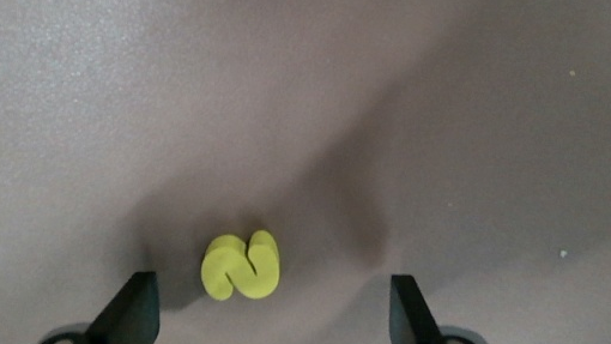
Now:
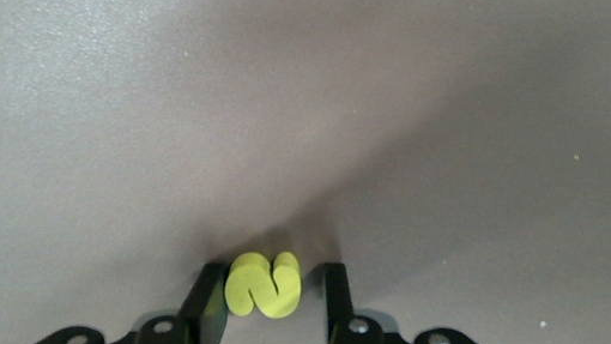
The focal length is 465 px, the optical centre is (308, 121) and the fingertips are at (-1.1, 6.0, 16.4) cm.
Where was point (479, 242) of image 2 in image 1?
[484, 179]
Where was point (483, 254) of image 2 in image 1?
[489, 191]
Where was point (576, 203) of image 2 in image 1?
[580, 122]
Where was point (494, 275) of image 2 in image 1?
[504, 210]
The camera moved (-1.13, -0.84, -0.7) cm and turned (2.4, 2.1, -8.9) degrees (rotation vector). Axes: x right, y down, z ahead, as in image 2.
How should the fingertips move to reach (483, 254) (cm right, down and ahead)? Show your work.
In image 1: (489, 191)
Lens distortion: small
With the camera's turn undone = (489, 191) rotated by (-2.4, -2.1, 8.9) degrees = (457, 236)
Parallax in x = 457 - 483 = -26 px
Pixels from centre = 457 - 308 = 149 px
Depth = (focal length · move right - pixels from centre · move ahead) / parallax = (465 · (-1.13) - 149 · (-0.7)) / (-26) = (-525.45 - (-104.3)) / (-26) = -421.15 / (-26) = 16.2 cm
Right of the camera = (x - centre x) · depth / focal length = (483 - 308) · 16.2 / 465 = 6.1 cm
Down from the camera = (y - centre y) · depth / focal length = (254 - 121) · 16.2 / 465 = 4.6 cm
Offset = (right, down, depth) - fingertips = (6.1, 4.6, 16.2) - (-1.1, 6.0, 16.4) = (7.2, -1.4, -0.2) cm
Between the fingers? no
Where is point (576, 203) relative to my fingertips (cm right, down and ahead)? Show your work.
In image 1: (580, 122)
Lens distortion: small
With the camera's turn undone = (580, 122) rotated by (-2.4, -2.1, 8.9) degrees = (554, 181)
Parallax in x = 554 - 576 = -22 px
Pixels from centre = 554 - 308 = 246 px
Depth = (focal length · move right - pixels from centre · move ahead) / parallax = (465 · (-1.13) - 246 · (-0.7)) / (-22) = (-525.45 - (-172.2)) / (-22) = -353.25 / (-22) = 16.1 cm
Right of the camera = (x - centre x) · depth / focal length = (576 - 308) · 16.1 / 465 = 9.3 cm
Down from the camera = (y - centre y) · depth / focal length = (203 - 121) · 16.1 / 465 = 2.8 cm
Offset = (right, down, depth) - fingertips = (9.3, 2.8, 16.1) - (-1.1, 6.0, 16.4) = (10.4, -3.2, -0.3) cm
Between the fingers? no
